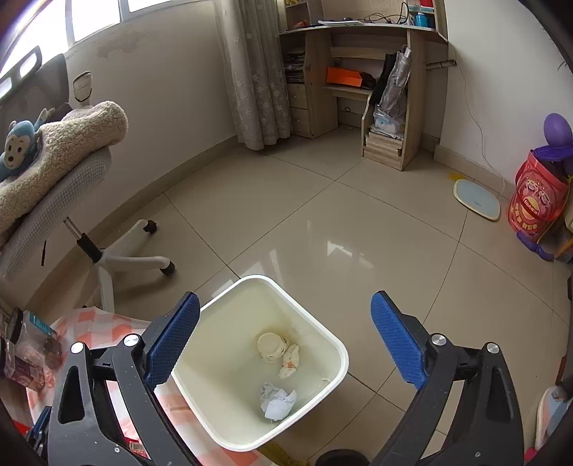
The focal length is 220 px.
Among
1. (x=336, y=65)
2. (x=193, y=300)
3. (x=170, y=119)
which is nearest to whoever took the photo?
(x=193, y=300)

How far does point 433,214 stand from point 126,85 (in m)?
1.54

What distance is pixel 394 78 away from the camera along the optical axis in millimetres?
650

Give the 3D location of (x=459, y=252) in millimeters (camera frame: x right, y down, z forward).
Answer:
(606, 65, 597)

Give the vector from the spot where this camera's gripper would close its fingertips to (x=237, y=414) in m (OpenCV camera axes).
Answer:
(-0.092, 0.294, 0.168)

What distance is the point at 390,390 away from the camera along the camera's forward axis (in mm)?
384

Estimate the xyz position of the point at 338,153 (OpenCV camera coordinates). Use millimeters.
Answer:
(285, -447, 1140)

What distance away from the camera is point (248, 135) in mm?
1128

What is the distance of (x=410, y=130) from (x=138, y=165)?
1.41 m

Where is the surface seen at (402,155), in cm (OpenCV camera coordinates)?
(55.0, -37.6, 89.7)

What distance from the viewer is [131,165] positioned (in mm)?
944

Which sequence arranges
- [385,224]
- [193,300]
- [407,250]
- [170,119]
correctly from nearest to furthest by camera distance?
1. [193,300]
2. [407,250]
3. [385,224]
4. [170,119]

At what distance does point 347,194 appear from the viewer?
0.88m

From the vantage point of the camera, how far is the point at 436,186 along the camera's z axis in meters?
0.84

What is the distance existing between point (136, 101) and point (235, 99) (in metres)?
0.55

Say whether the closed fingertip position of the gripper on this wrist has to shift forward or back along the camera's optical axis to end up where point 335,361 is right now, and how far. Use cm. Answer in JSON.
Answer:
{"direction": "forward", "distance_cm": 15.7}

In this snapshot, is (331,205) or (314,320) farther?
(331,205)

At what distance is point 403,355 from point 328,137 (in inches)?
55.88

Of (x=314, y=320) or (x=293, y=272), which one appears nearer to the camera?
(x=314, y=320)

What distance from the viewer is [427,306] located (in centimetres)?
51.2

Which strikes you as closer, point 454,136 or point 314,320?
point 314,320

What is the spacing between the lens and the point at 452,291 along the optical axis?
1.703ft

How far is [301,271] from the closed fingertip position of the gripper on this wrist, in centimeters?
54.5

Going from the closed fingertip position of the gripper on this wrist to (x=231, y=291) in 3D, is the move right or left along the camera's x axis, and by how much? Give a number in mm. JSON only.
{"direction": "left", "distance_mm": 91}

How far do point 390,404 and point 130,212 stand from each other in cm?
144.2

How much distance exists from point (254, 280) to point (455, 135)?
1196 mm

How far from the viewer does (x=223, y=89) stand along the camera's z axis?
3.568 feet
